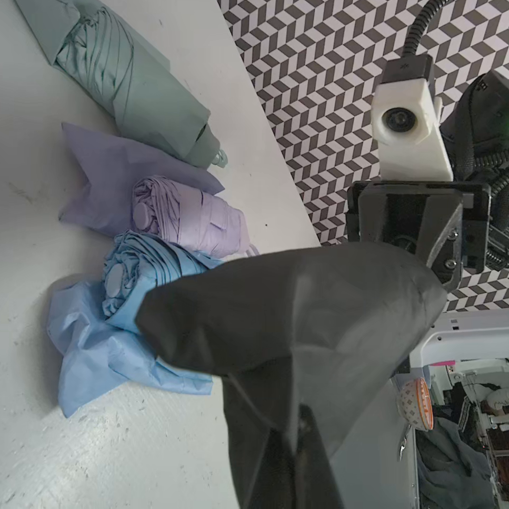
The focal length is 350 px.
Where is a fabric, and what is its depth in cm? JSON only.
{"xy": [88, 42], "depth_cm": 28.4}
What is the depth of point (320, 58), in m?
0.67
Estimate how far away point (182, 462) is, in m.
0.30
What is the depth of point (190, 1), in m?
0.55
